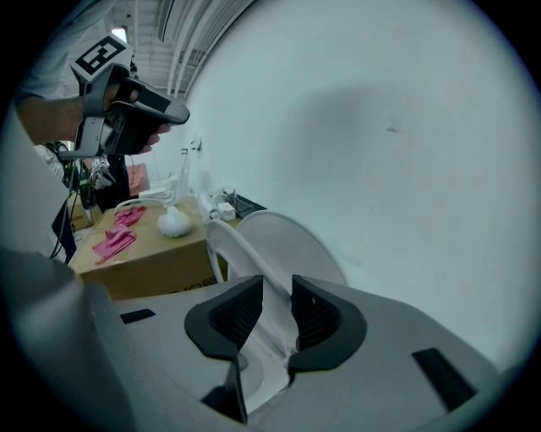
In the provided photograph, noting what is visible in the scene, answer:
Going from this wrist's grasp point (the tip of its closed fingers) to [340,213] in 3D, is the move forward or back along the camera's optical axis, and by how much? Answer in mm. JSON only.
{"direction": "forward", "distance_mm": 227}

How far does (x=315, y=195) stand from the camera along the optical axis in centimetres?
38.1

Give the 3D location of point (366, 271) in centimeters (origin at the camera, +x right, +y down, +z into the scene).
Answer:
(25.7, 15.7, 29.3)

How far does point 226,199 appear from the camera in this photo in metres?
0.67

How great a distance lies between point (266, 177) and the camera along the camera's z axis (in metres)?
0.53

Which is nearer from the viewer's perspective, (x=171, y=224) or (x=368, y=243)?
(x=368, y=243)

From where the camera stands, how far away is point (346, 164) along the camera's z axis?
0.30 metres

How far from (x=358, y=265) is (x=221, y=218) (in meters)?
0.53

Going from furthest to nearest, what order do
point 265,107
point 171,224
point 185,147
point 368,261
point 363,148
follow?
point 185,147 → point 265,107 → point 171,224 → point 368,261 → point 363,148

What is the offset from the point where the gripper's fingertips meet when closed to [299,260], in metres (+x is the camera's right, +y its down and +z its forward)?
(0.048, 0.019, 0.087)

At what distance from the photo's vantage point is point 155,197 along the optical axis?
54.39 inches

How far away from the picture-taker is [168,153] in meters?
2.19

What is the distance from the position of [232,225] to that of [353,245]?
1.461ft

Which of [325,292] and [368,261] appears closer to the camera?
[325,292]

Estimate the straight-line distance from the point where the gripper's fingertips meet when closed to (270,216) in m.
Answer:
0.12

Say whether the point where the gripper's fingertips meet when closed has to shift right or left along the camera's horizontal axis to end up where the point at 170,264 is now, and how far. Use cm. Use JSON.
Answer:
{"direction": "left", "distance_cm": 32.3}

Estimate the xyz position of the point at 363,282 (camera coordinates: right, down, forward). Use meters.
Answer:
(0.260, 0.195, 0.299)

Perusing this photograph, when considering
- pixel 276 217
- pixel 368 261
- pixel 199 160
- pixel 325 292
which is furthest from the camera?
pixel 199 160

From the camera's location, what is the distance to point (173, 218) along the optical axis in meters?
0.39

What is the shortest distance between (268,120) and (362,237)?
0.55 m

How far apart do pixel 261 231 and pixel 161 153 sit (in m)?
3.48

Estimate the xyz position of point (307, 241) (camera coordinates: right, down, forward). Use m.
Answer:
(0.052, 0.041, 0.191)

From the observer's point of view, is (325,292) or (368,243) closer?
(325,292)

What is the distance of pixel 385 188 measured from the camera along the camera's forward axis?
238 millimetres

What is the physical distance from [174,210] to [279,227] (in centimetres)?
42.6

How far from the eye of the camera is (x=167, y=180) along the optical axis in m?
1.87
